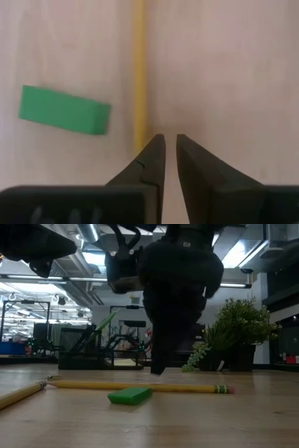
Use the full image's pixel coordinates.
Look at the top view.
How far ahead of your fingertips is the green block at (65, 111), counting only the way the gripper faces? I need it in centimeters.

Close to 1.1 cm.

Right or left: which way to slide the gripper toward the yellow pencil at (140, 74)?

From what I can see, left.

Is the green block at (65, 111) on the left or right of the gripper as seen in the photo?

Left for the green block at (65, 111).

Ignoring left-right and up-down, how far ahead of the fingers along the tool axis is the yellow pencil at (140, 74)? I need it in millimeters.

Roughly 20 mm ahead of the tips.

